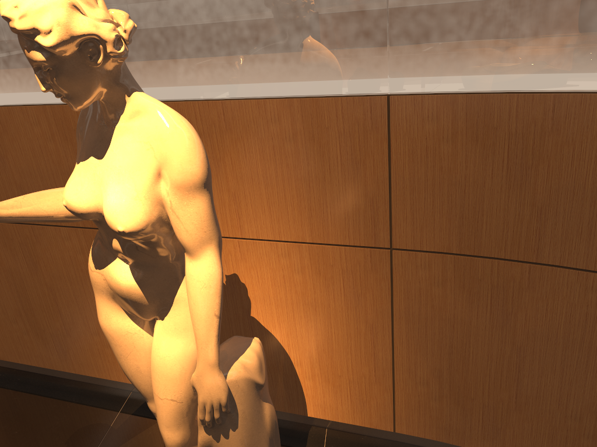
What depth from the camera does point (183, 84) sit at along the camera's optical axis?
5.73 feet

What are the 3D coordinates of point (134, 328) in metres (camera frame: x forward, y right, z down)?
(1.46, -0.46, 0.30)

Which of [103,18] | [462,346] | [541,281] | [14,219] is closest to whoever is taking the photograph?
[103,18]

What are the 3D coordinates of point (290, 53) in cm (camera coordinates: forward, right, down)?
(158, -2, -52)

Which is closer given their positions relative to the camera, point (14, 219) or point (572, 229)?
point (14, 219)

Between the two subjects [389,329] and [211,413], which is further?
[389,329]

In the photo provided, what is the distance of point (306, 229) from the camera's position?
182 centimetres

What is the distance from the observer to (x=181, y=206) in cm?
114

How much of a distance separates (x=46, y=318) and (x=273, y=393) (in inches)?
46.2

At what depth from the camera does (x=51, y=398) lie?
2.60 meters

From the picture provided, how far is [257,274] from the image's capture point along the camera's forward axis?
1970 millimetres

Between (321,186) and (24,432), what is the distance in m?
1.87

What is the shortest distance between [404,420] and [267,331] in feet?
2.10

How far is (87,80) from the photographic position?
1035 millimetres

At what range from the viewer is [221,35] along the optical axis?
163 centimetres

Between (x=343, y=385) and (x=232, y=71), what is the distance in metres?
1.27

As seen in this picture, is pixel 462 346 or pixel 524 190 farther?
pixel 462 346

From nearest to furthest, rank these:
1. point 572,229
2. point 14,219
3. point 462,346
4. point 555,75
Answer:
point 14,219 < point 555,75 < point 572,229 < point 462,346

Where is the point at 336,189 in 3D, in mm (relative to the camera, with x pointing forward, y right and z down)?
(1720, 125, -113)

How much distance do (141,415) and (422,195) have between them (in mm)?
1709

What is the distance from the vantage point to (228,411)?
1.26 meters

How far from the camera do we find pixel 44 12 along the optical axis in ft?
3.04

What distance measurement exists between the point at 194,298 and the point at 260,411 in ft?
1.33
